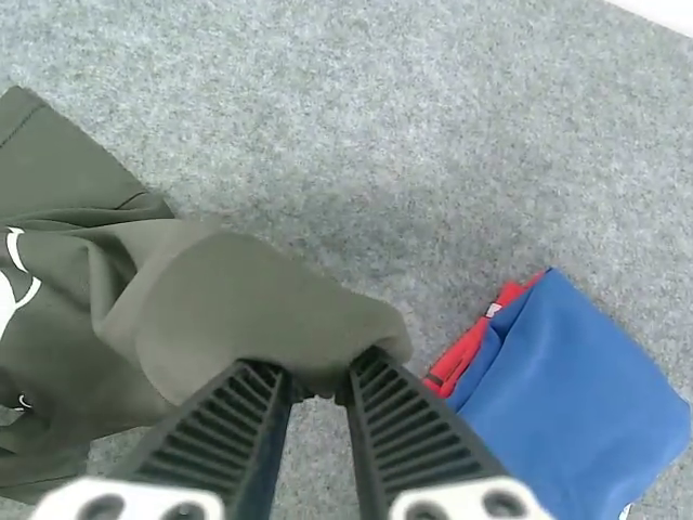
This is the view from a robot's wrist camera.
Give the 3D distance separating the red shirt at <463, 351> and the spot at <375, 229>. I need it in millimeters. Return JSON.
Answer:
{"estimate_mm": 98}
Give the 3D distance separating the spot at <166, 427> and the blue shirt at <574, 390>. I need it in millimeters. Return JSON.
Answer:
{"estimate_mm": 262}
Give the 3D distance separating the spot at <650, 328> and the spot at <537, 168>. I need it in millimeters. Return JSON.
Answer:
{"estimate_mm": 144}
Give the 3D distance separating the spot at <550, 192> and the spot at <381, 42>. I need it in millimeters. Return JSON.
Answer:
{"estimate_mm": 162}
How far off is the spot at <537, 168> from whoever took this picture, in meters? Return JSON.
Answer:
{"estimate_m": 0.357}
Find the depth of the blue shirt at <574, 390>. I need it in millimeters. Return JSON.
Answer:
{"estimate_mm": 289}
